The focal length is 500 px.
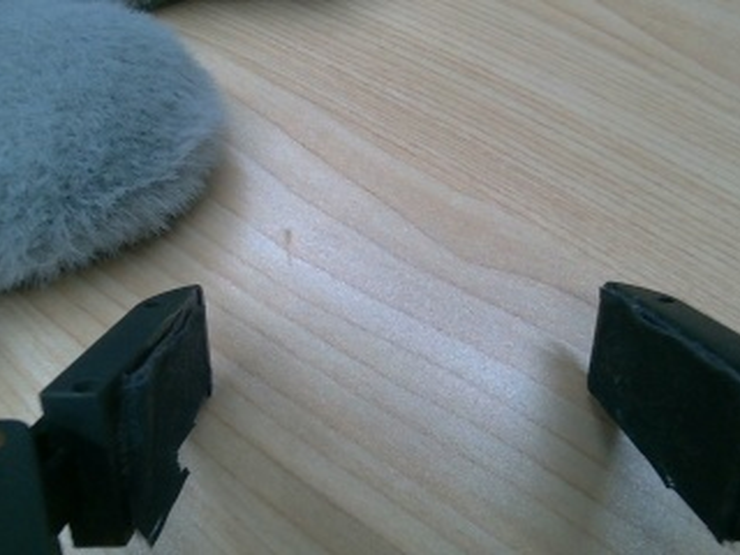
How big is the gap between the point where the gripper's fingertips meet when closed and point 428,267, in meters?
0.013

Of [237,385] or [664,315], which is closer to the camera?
[664,315]

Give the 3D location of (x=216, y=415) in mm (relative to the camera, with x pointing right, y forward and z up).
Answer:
(-31, 99, -27)

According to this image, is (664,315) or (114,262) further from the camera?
(114,262)

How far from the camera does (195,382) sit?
8.2cm

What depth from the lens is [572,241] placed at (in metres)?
0.122

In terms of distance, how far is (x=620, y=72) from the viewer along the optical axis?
15.2cm

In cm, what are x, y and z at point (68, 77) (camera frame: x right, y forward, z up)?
(-6.0, 9.8, 4.0)

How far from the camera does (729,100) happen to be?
0.147 m

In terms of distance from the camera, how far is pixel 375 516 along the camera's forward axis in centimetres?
9.1

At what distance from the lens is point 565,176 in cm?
13.2

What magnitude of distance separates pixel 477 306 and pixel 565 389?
0.025 m

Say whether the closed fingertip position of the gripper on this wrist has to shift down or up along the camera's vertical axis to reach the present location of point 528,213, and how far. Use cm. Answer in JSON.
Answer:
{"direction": "up", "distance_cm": 2.2}

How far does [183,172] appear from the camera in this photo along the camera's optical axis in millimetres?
109

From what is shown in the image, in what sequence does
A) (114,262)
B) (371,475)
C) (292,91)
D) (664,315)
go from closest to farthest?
(664,315), (371,475), (114,262), (292,91)

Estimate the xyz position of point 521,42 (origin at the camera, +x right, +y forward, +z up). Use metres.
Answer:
(0.047, 0.158, 0.074)

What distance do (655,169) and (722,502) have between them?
96 mm

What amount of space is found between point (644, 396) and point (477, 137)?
8.4 centimetres

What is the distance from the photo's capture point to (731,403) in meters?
0.062

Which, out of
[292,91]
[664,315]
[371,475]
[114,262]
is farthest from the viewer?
[292,91]

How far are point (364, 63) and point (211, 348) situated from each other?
3.82 inches

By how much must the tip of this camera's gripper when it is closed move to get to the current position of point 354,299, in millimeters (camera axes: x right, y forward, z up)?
(-9, 0, 2)

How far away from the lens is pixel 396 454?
0.317 feet

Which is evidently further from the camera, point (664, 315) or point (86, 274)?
point (86, 274)

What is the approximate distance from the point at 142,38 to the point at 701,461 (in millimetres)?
127

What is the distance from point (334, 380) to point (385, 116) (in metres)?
0.077

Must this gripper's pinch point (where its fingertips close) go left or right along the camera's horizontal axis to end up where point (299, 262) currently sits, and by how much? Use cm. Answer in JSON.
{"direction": "left", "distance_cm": 2.2}
